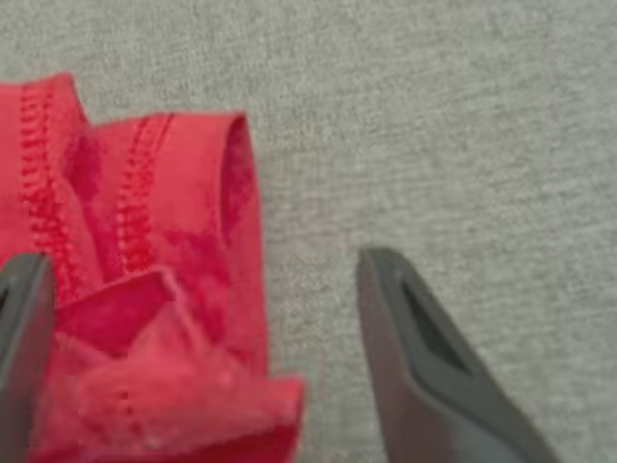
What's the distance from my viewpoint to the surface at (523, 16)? ~0.162 metres
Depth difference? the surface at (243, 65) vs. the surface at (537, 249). ~0.030 metres
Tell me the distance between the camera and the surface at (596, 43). ~0.156 metres
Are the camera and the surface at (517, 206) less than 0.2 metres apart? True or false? true
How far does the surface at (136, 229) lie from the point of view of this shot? ~0.117 metres
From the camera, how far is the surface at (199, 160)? ~0.121 metres
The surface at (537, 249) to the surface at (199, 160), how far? ~0.056 metres
